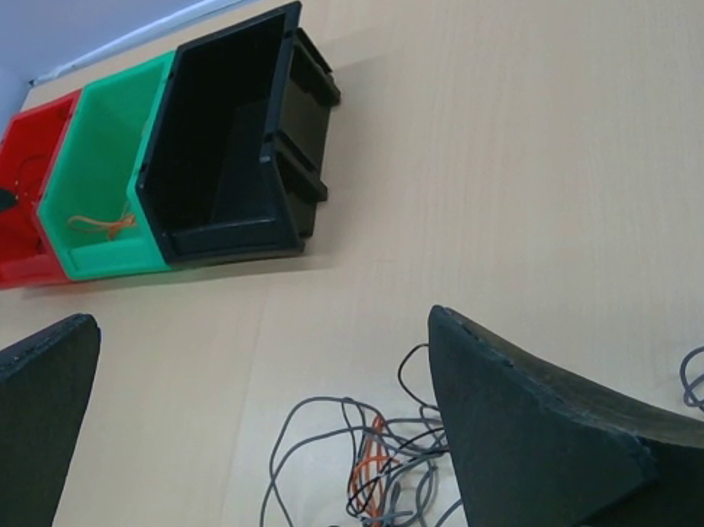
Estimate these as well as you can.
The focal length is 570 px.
> gap between jaw tips and the green bin at (90, 212) in centimetres? Roughly is fine. Leave out the unit.
41
> What is the fingertip distance to the black plastic bin at (231, 188) in centimetres? Roughly is fine. Leave out the unit.
34
